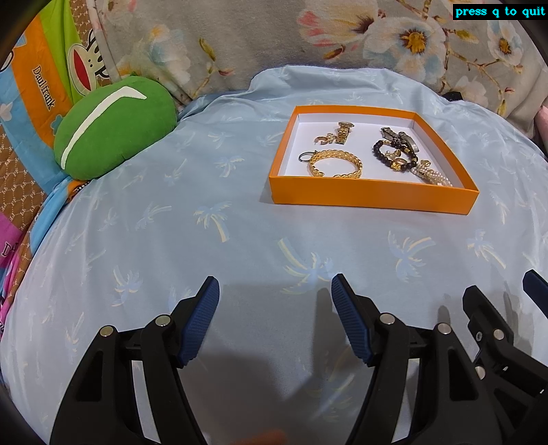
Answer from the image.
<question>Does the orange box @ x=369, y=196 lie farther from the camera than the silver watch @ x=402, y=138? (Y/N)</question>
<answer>N</answer>
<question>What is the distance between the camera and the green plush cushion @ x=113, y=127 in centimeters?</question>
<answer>33.8 cm</answer>
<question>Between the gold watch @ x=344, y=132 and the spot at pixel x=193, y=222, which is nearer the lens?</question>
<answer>the spot at pixel x=193, y=222</answer>
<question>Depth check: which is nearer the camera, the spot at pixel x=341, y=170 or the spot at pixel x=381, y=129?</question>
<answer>the spot at pixel x=341, y=170</answer>
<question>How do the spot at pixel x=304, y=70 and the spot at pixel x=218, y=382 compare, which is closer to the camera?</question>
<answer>the spot at pixel x=218, y=382</answer>
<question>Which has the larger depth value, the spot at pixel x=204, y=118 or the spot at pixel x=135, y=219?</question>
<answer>the spot at pixel x=204, y=118</answer>
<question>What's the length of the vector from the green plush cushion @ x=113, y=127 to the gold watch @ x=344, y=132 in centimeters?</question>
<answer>47.6 cm</answer>
